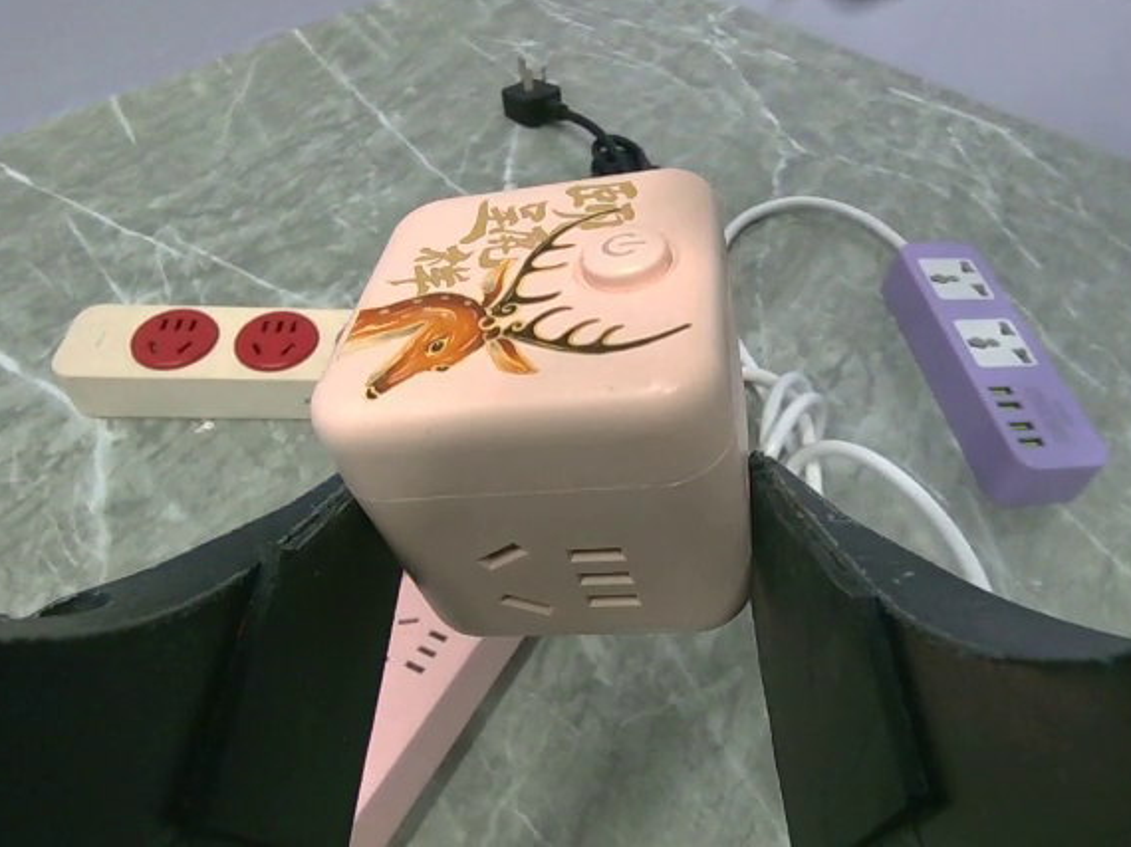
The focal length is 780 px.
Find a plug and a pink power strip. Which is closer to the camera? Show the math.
Plug: pixel (530, 102), depth ≈ 53.7 cm
Pink power strip: pixel (439, 673), depth ≈ 25.7 cm
Depths: 25.7 < 53.7
Closer to the camera: pink power strip
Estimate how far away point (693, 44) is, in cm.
66.1
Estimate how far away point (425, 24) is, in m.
0.64
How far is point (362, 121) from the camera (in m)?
0.53
